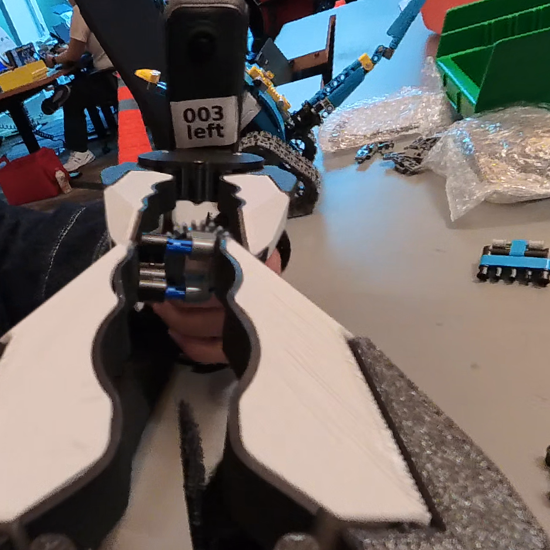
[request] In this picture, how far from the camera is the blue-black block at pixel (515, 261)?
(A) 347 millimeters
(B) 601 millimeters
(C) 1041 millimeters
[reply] A
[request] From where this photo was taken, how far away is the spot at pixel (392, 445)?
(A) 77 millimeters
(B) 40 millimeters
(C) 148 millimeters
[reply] A
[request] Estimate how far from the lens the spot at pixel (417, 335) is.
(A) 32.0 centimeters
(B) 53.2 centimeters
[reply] A
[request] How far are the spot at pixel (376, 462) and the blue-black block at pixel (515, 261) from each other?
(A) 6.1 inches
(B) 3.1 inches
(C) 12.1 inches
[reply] C
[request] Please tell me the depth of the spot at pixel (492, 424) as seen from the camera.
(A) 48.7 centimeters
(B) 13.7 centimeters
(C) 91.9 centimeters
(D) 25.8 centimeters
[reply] D
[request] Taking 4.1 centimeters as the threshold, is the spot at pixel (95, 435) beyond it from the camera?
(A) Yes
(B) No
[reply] A
